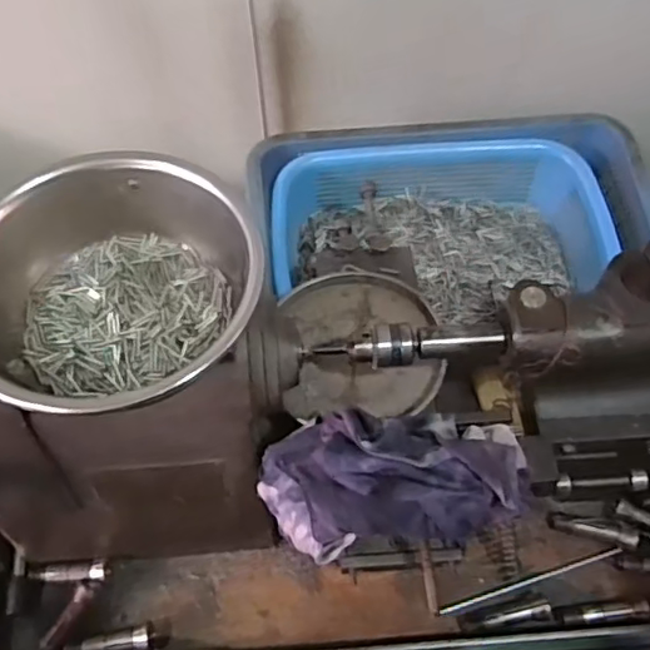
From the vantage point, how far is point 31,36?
32.00 inches

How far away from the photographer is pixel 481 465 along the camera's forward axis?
436 millimetres

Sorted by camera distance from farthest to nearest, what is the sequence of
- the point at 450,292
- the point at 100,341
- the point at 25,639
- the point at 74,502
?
the point at 450,292 → the point at 25,639 → the point at 74,502 → the point at 100,341

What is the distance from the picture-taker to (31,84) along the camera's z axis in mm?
856

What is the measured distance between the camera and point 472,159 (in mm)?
777

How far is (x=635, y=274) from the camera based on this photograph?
493 millimetres

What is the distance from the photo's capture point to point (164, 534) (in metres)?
0.624

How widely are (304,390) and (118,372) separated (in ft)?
0.556

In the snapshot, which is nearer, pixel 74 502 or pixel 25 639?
pixel 74 502

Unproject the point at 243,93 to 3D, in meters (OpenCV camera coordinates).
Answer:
(-0.099, -0.282, 0.868)

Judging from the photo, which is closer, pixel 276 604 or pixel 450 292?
pixel 276 604

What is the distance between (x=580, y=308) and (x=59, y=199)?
36.2 cm

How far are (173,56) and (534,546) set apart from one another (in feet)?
2.195

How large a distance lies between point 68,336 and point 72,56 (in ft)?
1.690

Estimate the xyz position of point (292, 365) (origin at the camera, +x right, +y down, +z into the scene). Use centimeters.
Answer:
(-2.2, 2.8, 48.3)

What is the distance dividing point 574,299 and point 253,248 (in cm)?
24.4

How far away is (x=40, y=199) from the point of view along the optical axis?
1.433 ft

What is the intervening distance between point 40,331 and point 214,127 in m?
0.539

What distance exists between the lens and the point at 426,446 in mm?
454

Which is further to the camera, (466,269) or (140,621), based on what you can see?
(466,269)

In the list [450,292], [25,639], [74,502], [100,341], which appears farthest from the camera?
[450,292]

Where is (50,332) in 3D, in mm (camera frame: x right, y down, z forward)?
(-175, 5, 448)

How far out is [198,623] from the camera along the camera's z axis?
0.629m
